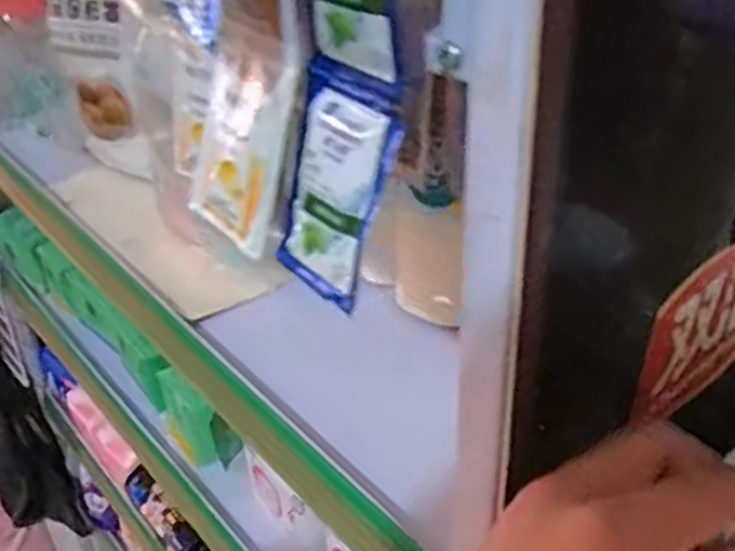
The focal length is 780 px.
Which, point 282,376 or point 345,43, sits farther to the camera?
point 282,376

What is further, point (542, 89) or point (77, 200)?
point (77, 200)

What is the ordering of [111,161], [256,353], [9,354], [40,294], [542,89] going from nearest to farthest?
1. [542,89]
2. [256,353]
3. [111,161]
4. [40,294]
5. [9,354]

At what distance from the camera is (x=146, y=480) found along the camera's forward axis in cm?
91.2

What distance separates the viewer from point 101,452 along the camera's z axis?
3.275ft

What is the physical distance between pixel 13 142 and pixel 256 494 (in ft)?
1.544

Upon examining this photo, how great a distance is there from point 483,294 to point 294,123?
0.266 feet

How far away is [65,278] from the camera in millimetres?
887

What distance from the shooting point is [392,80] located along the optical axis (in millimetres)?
221

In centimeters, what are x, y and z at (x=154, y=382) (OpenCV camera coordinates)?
(-21.2, 10.7, 77.8)

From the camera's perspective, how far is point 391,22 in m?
0.212

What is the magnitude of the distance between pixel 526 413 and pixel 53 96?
2.189ft

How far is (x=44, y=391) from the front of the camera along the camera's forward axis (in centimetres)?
118.5

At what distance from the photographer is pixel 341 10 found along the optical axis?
0.224 metres

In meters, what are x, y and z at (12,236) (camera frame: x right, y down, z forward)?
(-0.439, -0.049, 0.970)

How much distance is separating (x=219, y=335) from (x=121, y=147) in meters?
0.272

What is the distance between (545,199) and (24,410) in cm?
114.3

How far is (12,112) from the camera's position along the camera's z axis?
2.727ft

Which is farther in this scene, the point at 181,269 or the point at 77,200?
the point at 77,200

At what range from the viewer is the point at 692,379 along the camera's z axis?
0.378 metres

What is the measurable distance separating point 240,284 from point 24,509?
39.85 inches

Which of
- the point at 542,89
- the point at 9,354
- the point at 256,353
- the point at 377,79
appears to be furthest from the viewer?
the point at 9,354

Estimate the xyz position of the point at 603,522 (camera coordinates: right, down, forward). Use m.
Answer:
(0.073, 0.077, 0.243)
